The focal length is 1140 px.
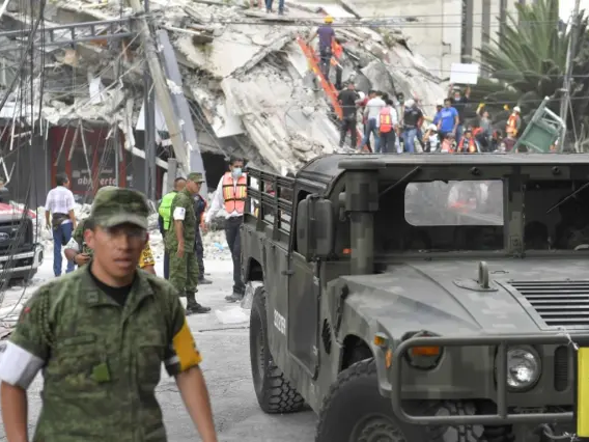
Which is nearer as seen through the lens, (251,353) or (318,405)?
(318,405)

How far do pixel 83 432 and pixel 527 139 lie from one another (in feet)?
82.1

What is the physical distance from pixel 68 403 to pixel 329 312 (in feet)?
9.00

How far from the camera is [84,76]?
99.3 feet

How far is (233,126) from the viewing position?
1070 inches

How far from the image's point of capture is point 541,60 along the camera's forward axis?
115 ft

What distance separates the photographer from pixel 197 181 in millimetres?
13183

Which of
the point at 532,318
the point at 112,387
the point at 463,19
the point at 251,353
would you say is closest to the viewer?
the point at 112,387

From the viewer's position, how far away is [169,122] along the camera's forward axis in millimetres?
25656

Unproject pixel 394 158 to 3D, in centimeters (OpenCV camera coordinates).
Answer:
(58, -36, 658)

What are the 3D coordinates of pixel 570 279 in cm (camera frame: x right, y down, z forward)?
(136, 29, 561)

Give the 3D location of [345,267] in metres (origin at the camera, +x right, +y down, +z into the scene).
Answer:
(0.28, 0.25, 6.20)

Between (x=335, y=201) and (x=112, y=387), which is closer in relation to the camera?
(x=112, y=387)

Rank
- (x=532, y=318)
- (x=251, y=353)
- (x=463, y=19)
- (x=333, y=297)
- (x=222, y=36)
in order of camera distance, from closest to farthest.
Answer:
(x=532, y=318)
(x=333, y=297)
(x=251, y=353)
(x=222, y=36)
(x=463, y=19)

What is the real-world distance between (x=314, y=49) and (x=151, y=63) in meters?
5.55

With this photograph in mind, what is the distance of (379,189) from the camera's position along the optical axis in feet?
20.3

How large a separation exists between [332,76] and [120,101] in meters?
5.49

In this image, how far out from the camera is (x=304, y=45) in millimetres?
29255

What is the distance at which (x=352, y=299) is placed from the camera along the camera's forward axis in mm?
5680

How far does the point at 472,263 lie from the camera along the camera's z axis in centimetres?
615

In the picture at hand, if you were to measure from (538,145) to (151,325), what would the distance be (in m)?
24.8

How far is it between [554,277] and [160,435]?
9.04 ft
